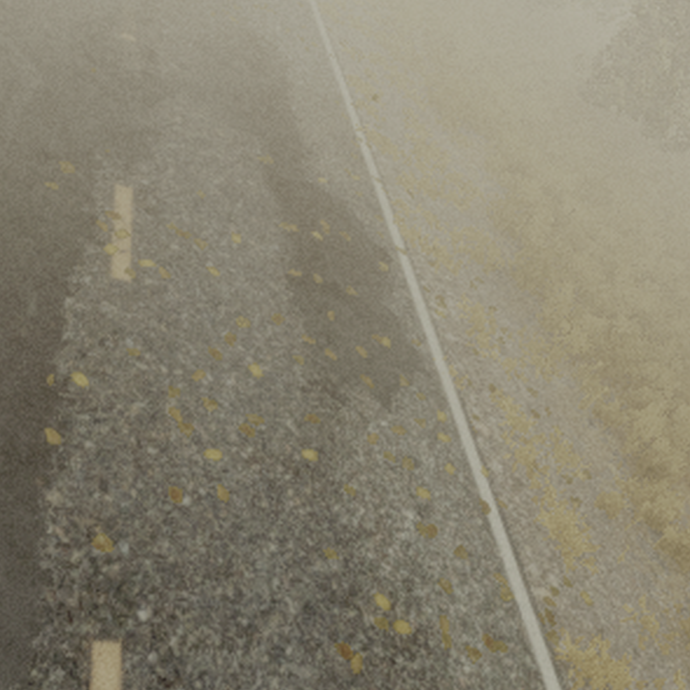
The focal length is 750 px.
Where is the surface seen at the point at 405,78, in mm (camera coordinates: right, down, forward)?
(1221, -5244, 15100)

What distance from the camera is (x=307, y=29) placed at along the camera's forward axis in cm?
1415

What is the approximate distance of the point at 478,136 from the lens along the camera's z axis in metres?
14.9

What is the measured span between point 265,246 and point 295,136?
2.96 m

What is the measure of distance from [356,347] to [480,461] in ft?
5.80

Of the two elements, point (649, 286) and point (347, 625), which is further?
point (649, 286)

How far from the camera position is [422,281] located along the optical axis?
32.5ft

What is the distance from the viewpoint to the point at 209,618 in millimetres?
5033

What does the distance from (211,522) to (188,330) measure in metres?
2.04

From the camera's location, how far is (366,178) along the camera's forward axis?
10975 mm

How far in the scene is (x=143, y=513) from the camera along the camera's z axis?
17.7 feet

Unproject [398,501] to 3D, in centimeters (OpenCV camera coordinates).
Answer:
(49, 142, 666)

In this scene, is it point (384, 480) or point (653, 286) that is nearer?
point (384, 480)

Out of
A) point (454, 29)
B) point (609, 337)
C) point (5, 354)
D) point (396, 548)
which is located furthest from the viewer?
point (454, 29)

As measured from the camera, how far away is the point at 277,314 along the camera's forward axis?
7680 mm

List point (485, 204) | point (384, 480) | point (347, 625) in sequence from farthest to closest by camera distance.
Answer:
point (485, 204) > point (384, 480) > point (347, 625)

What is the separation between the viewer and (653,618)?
23.5ft

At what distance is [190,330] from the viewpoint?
22.8 feet

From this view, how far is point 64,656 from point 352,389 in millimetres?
3757

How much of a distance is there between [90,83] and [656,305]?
902cm

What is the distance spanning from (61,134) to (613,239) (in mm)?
9593

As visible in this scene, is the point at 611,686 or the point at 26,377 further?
the point at 611,686

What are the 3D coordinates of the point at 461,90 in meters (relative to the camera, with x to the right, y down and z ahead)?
(2.28, -4.90, 14.74)
